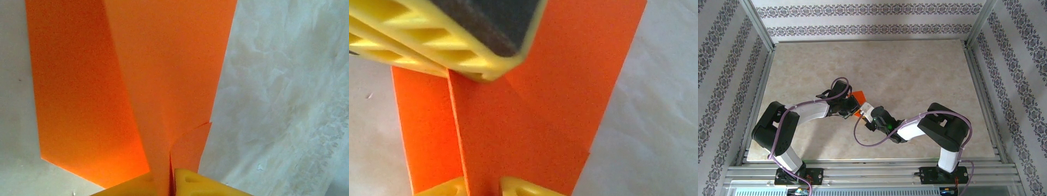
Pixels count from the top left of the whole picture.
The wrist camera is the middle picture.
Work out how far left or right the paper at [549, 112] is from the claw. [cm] 2.5 to the right
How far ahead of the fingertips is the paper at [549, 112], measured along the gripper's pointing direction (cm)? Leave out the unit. 3.7
